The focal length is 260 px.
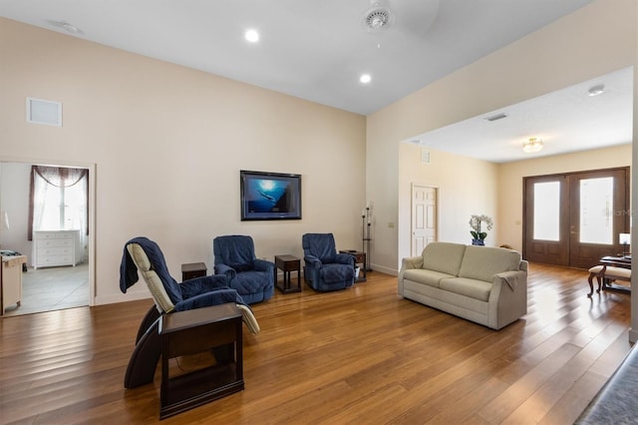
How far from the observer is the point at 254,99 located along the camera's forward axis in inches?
195

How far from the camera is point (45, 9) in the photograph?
3.17m

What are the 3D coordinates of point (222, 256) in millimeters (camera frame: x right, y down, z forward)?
(-1553, 716, 4164)

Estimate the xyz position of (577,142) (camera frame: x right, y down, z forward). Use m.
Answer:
(5.69, -1.54, 5.67)

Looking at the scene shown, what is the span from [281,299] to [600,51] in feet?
16.8

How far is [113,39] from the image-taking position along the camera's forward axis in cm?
370

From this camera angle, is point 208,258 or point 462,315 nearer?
point 462,315

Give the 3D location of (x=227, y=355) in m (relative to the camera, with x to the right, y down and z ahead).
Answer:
(-0.85, 1.34, 2.42)

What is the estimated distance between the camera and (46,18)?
332 cm

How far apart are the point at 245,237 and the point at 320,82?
3124 millimetres

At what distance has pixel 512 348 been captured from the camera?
2646 millimetres

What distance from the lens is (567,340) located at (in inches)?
110

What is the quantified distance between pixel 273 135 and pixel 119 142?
8.23 feet

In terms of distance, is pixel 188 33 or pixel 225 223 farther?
pixel 225 223

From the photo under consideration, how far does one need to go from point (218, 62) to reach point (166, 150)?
1657mm

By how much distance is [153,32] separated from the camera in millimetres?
3516

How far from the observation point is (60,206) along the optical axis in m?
6.42

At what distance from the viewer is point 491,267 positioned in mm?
3500

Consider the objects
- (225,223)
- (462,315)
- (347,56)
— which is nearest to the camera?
(462,315)

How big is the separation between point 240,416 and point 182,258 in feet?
10.4

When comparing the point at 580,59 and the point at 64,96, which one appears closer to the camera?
the point at 580,59

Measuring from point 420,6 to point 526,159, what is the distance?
6.64m

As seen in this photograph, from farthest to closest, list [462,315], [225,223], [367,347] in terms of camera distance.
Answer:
[225,223], [462,315], [367,347]
